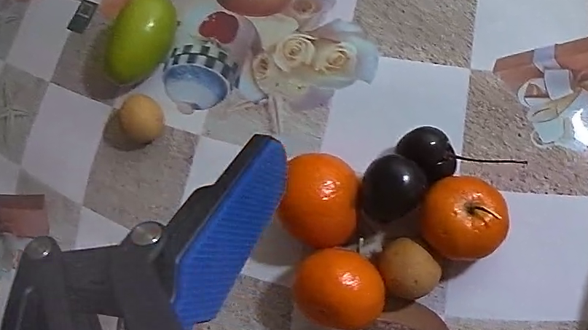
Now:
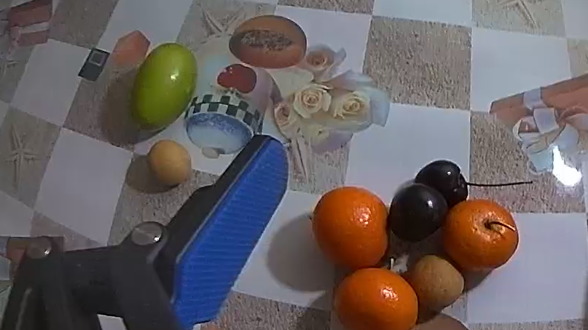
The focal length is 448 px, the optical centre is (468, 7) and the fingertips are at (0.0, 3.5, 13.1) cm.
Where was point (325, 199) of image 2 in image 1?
[292, 166]
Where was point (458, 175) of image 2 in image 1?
[445, 146]
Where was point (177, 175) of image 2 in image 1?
[148, 132]
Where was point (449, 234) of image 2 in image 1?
[427, 216]
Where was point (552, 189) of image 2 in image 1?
[558, 166]
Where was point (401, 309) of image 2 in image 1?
[364, 298]
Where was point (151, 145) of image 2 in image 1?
[125, 99]
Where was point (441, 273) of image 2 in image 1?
[413, 260]
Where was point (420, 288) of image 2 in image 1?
[387, 275]
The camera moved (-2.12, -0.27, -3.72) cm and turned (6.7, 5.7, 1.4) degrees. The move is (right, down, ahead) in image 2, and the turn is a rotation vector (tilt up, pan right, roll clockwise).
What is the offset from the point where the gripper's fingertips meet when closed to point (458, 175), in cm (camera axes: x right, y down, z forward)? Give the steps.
Match in image 1: (445, 146)
Lens distortion: small
Without the rotation = (445, 146) rotated by (-6.7, -5.7, -1.4) degrees = (402, 209)
Parallax in x = 402 − 458 = -56 px
Pixels from centre = 402 − 468 = -66 px
Depth = (focal length × move right − pixels from centre × move ahead) / parallax = (448 × (-2.12) − (-66) × (-3.72)) / (-56) = (-949.76 − 245.52) / (-56) = -1195.28 / (-56) = 21.3 cm
Right of the camera ≈ -0.5 cm
Down from the camera ≈ 8.5 cm
From the fingertips = (right, down, depth) − fingertips = (-0.5, 8.5, 21.3) − (0.0, 3.5, 13.1) = (-0.5, 5.0, 8.2) cm
Would the fingertips close on that exact spot? no
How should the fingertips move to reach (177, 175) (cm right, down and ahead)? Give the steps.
Match in image 1: (148, 132)
Lens distortion: too large to triangulate
Depth ≈ 18.5 cm
Right of the camera ≈ -15.2 cm
Down from the camera ≈ 8.8 cm
From the fingertips = (right, down, depth) − fingertips = (-15.2, 8.8, 18.5) − (0.0, 3.5, 13.1) = (-15.2, 5.3, 5.4) cm
Would the fingertips close on that exact spot? no
